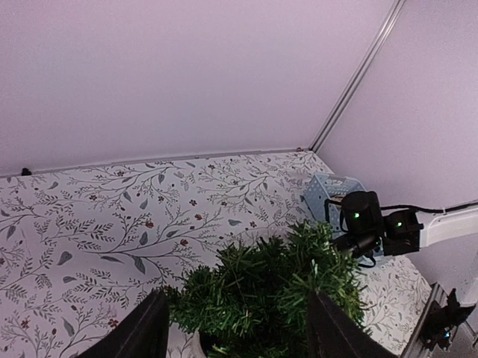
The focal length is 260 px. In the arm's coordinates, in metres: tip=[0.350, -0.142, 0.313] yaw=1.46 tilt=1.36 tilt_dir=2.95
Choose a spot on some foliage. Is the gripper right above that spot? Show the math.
Foliage: pixel (248, 301)
Spot straight below the gripper: below the picture
Gap right in the picture ≈ 0.051 m
Gap up in the picture ≈ 0.051 m
Picture right, in the arm's axes = (cos(yaw), sin(yaw)) = (cos(1.46), sin(1.46)) = (0.111, 0.994)
Picture up, in the arm's axes = (-sin(yaw), cos(yaw)) = (-0.994, 0.111)
Move = gap right × picture right + gap up × picture up = 0.051 × (0.111, 0.994) + 0.051 × (-0.994, 0.111) = (-0.045, 0.056) m
New position = tip + move = (0.350, -0.142) + (-0.045, 0.056) = (0.305, -0.086) m
Distance to move = √((-0.045)² + 0.056²) = 0.072 m
Lined up (within 0.02 m)? 0.072 ≥ 0.02, so no
